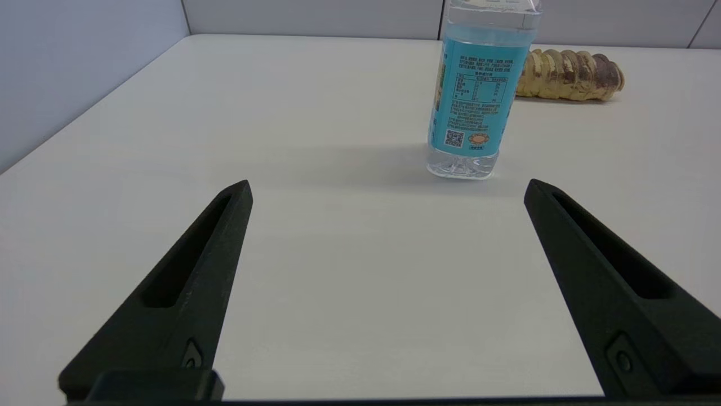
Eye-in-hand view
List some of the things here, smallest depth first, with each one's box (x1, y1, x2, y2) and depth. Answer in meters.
1. clear plastic water bottle: [427, 0, 541, 179]; 0.229 m
2. yellow brown ridged cylinder: [517, 49, 625, 101]; 0.401 m

